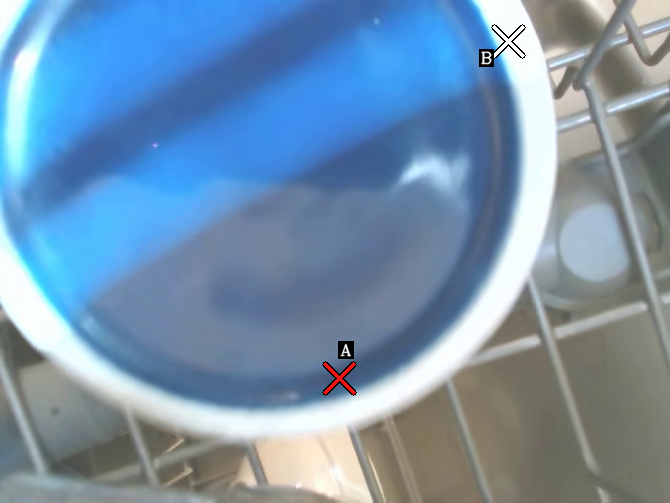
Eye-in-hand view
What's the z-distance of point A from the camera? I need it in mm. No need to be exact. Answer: 96 millimetres or so.
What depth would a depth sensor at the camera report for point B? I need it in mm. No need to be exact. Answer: Maybe 88 millimetres.
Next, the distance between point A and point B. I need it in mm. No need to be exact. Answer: approx 54 millimetres
